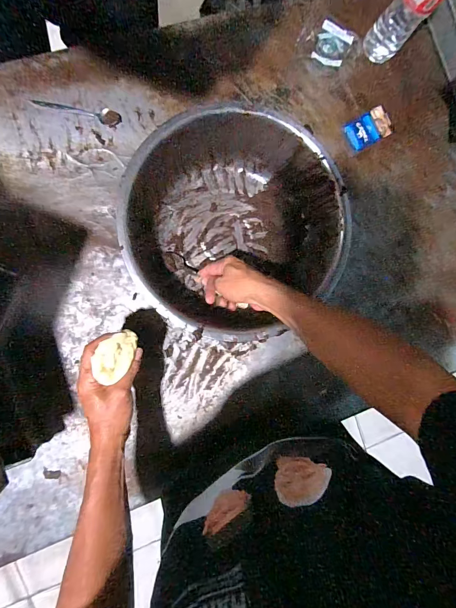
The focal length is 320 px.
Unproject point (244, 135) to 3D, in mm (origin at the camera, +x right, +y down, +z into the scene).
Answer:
(29, -298, 569)

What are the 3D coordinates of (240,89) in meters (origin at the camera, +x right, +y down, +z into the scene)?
(0.024, -0.397, 0.596)

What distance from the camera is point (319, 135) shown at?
0.619m

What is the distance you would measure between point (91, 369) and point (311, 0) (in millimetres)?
768

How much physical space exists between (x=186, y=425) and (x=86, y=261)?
345 millimetres

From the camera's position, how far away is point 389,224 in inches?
25.72

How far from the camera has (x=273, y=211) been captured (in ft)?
1.981

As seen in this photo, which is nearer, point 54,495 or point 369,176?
point 54,495

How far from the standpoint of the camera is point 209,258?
59.6 centimetres

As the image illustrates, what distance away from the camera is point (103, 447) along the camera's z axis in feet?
1.340

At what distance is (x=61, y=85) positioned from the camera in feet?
1.797

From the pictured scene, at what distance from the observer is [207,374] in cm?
60.6

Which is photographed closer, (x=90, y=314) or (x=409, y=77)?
(x=90, y=314)

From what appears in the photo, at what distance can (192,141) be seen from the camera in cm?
56.0

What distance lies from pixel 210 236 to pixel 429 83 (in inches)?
20.89

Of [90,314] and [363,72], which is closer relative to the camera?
[90,314]

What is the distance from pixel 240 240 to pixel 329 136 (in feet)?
0.876

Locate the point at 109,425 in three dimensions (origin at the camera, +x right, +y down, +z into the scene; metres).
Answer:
(-0.153, 0.156, 0.414)

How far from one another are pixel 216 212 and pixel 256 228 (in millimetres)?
81

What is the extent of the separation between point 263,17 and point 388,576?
33.69 inches

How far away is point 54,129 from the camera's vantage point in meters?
0.544
